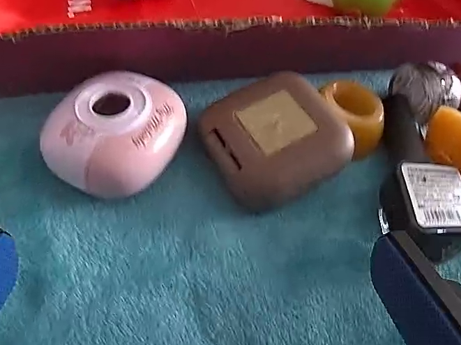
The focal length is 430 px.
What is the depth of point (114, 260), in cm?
13.1
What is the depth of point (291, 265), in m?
0.14
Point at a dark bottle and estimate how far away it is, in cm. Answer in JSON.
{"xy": [429, 193], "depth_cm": 13.8}
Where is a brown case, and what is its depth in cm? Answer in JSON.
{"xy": [276, 130], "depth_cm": 15.1}
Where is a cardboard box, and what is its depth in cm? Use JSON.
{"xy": [196, 67], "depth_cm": 18.3}
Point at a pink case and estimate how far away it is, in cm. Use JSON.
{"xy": [114, 135], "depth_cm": 13.7}
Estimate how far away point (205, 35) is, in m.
0.16
